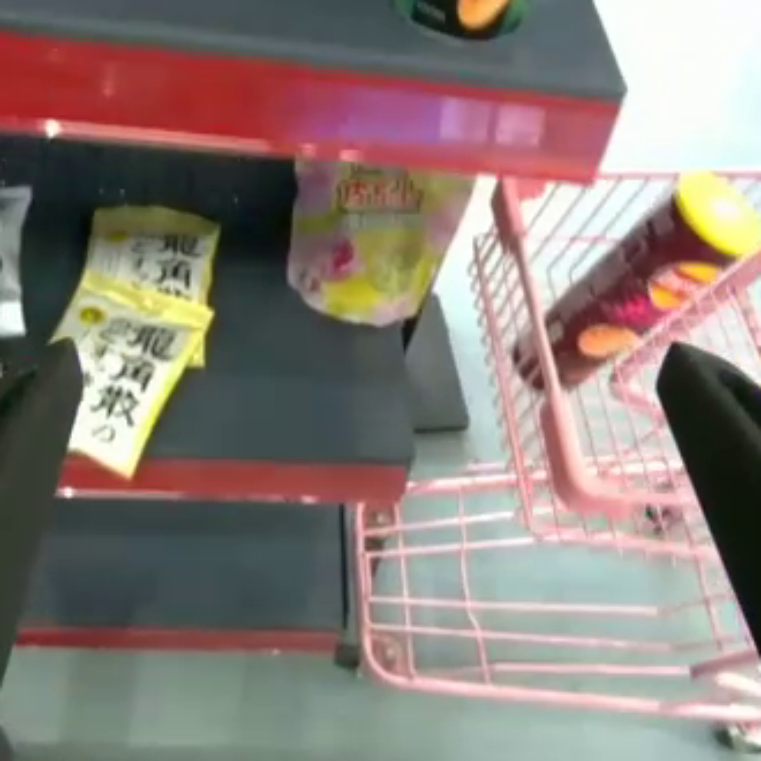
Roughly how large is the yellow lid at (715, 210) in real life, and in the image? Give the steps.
Actual size ≈ 6.8 cm
Edge pixels: (681, 176), (754, 249)
Apparent size = √((754 − 681)² + (249 − 176)²) = 103 px
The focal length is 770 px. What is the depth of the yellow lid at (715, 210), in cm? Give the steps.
Depth = focal length × actual size ÷ apparent size = 770 × 6.8 ÷ 103 = 50.8 cm
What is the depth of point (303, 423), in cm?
73.0
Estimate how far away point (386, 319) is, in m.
0.79
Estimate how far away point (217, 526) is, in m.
1.08
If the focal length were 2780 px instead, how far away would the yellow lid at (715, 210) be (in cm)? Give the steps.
Depth = focal length × actual size ÷ apparent size = 2780 × 6.8 ÷ 103 = 183.5 cm
